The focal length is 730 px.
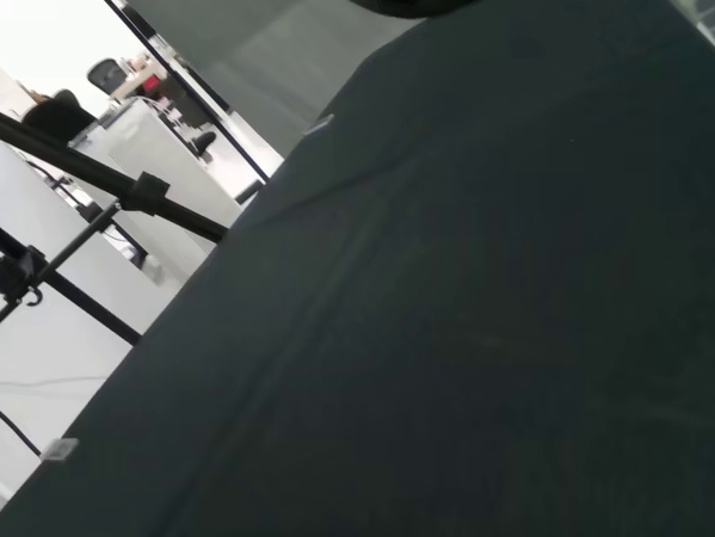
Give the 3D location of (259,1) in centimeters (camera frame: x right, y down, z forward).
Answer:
(-21.6, -59.1, 162.4)

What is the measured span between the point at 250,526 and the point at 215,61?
1.616m

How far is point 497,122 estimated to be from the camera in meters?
0.481

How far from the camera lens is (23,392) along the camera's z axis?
2186mm

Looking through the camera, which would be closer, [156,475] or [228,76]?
[156,475]

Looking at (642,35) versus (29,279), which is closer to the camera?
(642,35)

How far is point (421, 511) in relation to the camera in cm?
26.4

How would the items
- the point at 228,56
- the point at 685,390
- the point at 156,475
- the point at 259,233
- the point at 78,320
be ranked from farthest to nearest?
the point at 78,320, the point at 228,56, the point at 259,233, the point at 156,475, the point at 685,390

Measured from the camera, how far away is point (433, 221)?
431 mm

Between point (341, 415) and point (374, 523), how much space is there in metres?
0.073

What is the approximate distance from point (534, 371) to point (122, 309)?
259.4 cm

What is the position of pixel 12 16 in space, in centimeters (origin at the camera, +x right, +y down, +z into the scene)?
(-319.1, -234.2, 682.1)

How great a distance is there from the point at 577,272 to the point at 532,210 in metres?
0.068

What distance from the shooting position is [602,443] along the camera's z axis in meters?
0.236

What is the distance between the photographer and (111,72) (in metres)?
6.428

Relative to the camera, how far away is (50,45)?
6.930m

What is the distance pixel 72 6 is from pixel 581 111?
733.8cm

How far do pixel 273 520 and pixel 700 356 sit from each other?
18.5 centimetres

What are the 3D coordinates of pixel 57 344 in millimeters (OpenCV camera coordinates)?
(-937, 238, 2302)

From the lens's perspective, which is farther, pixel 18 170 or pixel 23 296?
pixel 18 170

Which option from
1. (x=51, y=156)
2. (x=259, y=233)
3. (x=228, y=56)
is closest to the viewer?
(x=259, y=233)

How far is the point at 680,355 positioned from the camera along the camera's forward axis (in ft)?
0.792

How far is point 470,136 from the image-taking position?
0.492 meters
